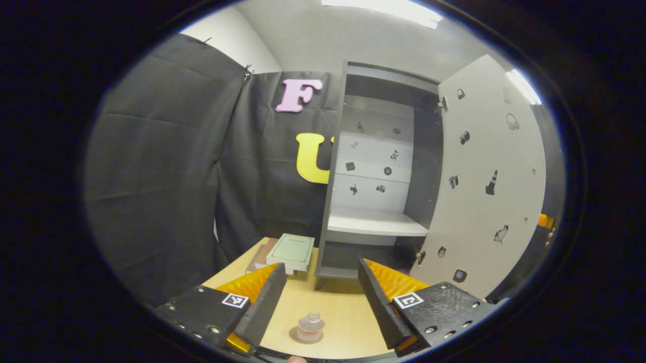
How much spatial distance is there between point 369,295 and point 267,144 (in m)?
1.072

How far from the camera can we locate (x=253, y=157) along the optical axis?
99.8 centimetres

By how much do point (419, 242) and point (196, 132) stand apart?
4.454 ft

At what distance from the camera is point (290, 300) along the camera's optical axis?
1.560 ft

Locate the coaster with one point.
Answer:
(294, 336)

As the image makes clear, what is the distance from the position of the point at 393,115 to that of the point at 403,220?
0.614 m

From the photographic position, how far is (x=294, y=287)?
1.862 ft

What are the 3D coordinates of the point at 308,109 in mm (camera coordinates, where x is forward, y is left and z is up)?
(1017, 94, 592)

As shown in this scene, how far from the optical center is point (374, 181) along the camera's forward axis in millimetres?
769

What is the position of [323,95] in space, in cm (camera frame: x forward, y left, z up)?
(102.3, -1.3, 74.6)

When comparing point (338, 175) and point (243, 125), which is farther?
point (243, 125)

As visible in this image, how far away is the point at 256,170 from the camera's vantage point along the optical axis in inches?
39.22

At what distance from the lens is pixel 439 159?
0.476 meters

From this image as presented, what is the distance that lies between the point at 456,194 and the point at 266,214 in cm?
101.7

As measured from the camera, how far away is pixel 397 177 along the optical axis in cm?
75.4

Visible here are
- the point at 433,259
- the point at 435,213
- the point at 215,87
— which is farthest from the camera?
the point at 215,87

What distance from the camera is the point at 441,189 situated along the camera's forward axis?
0.440m

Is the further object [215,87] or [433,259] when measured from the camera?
[215,87]
